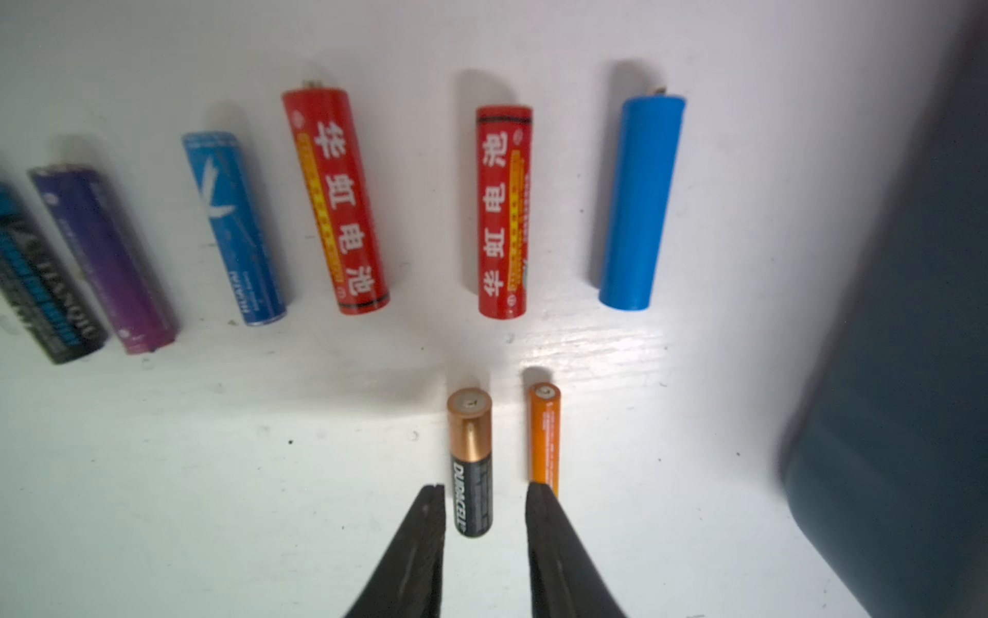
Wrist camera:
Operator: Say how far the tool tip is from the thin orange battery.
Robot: 2.6 cm
